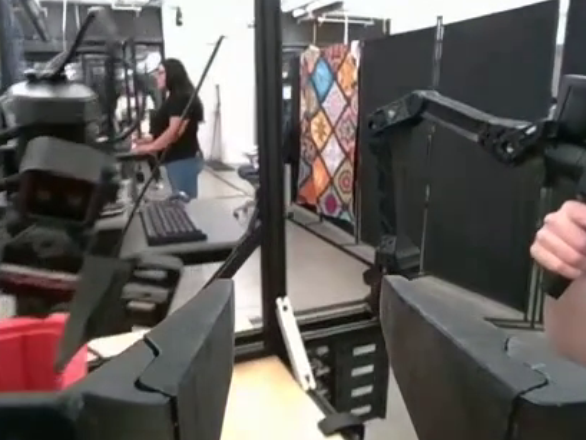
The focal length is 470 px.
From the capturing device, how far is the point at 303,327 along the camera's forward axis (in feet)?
2.813

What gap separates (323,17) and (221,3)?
113.9cm

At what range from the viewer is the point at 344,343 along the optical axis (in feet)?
2.807

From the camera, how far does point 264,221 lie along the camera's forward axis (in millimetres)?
732

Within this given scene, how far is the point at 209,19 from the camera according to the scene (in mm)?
4988

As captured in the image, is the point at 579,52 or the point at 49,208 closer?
the point at 49,208

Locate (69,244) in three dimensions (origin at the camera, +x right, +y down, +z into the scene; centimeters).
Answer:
(-15.1, 1.6, 30.3)

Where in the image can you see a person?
(176,129)

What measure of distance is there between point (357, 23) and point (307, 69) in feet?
3.487

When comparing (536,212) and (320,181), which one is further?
(320,181)

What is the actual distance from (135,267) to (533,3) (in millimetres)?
2599

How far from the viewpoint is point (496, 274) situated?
108.42 inches

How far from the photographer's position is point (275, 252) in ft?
2.457

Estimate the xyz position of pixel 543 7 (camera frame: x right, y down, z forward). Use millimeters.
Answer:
(1197, -1016, 2262)

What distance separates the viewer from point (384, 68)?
10.757 ft

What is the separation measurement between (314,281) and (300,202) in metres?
1.402

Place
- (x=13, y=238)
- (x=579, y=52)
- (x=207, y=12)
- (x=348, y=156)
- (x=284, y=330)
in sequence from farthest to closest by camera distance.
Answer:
1. (x=207, y=12)
2. (x=348, y=156)
3. (x=579, y=52)
4. (x=284, y=330)
5. (x=13, y=238)

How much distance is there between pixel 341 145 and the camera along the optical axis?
378.1 cm
